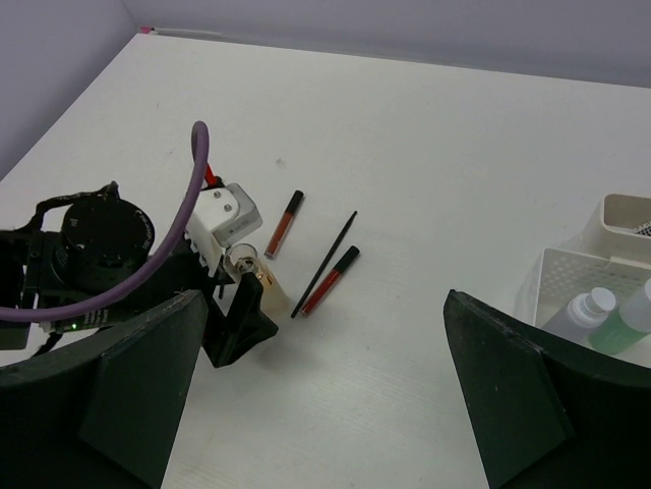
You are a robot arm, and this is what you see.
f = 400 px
If the gripper sweeps from the far left of the camera view to the far right, does it pass the green bottle at pixel 636,321 after or before passing its current position? -> after
To move the green bottle at pixel 636,321 toward the middle of the image, do I slide it right or left? -> left
